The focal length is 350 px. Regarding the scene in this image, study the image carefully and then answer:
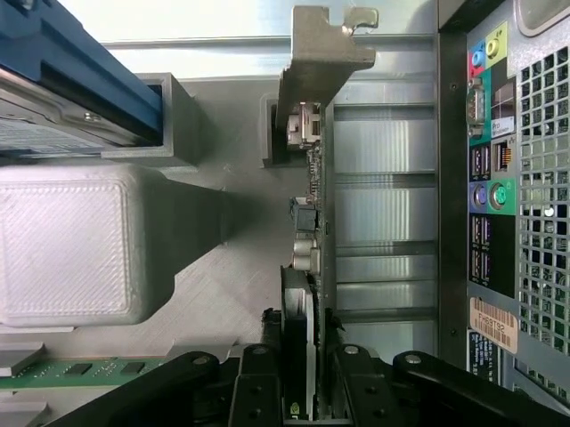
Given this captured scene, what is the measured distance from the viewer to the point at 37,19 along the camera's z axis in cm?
7.9

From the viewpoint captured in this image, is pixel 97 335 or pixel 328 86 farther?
pixel 97 335

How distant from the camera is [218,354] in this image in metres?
0.19

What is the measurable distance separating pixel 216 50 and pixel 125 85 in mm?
92

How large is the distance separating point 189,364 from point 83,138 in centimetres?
10.1

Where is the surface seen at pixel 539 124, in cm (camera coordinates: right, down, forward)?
(10.0, -3.7, 13.5)

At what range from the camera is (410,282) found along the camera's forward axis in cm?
20.7

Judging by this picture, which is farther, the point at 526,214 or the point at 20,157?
the point at 20,157

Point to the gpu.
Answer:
[313, 178]

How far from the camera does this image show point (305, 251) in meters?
0.14

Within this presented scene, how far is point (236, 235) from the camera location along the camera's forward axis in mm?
199

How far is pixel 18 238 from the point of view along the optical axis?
0.191 feet

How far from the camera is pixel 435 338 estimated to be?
20.1 cm

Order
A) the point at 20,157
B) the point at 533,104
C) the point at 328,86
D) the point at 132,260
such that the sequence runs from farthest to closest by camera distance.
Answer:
the point at 20,157 > the point at 533,104 > the point at 328,86 > the point at 132,260

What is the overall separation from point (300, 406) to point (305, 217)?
0.07m

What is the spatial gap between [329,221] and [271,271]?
1.75 inches

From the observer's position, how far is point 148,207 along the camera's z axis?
0.202 feet

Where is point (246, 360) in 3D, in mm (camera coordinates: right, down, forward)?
(-11, 40, 99)
